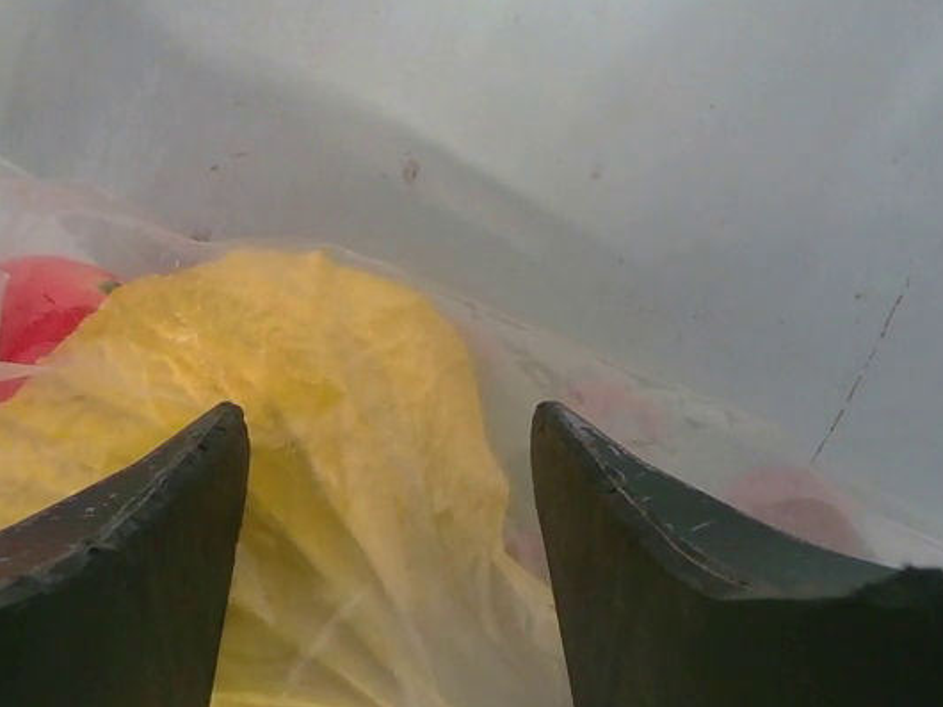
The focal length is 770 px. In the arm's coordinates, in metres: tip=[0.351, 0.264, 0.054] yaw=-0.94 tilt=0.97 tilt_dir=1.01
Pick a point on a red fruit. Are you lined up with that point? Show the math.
Red fruit: pixel (59, 296)
Spot straight below the gripper: (397, 414)
Offset right in the picture ≈ -0.084 m
Offset up in the picture ≈ 0.026 m
Picture right, in the arm's axes = (cos(yaw), sin(yaw)) = (cos(-0.94), sin(-0.94)) = (0.590, -0.808)
Picture up, in the arm's axes = (-sin(yaw), cos(yaw)) = (0.808, 0.590)
Move = offset right × picture right + offset up × picture up = -0.084 × (0.590, -0.808) + 0.026 × (0.808, 0.590) = (-0.029, 0.083) m
New position = tip + move = (0.351, 0.264) + (-0.029, 0.083) = (0.322, 0.347) m
Distance to move = √((-0.029)² + 0.083²) = 0.088 m
Lined up (within 0.02 m)? 0.088 ≥ 0.02, so no
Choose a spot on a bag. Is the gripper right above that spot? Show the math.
Bag: pixel (390, 649)
Spot straight below the gripper: (397, 414)
Offset right in the picture ≈ 0.009 m
Offset up in the picture ≈ -0.037 m
Picture right, in the arm's axes = (cos(yaw), sin(yaw)) = (cos(-0.94), sin(-0.94)) = (0.590, -0.808)
Picture up, in the arm's axes = (-sin(yaw), cos(yaw)) = (0.808, 0.590)
Move = offset right × picture right + offset up × picture up = 0.009 × (0.590, -0.808) + (-0.037) × (0.808, 0.590) = (-0.025, -0.029) m
New position = tip + move = (0.351, 0.264) + (-0.025, -0.029) = (0.326, 0.235) m
Distance to move = √((-0.025)² + (-0.029)²) = 0.038 m
Lined up (within 0.02 m)? 0.038 ≥ 0.02, so no
